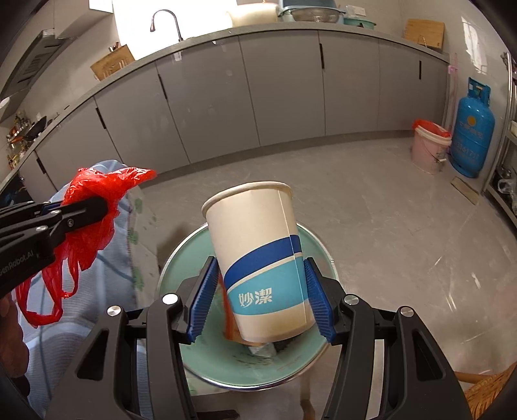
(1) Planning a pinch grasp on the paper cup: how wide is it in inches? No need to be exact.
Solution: 2 inches
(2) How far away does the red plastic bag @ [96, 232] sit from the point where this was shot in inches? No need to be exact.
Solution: 4 inches
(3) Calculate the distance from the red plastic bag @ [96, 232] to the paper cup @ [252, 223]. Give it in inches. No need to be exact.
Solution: 4 inches
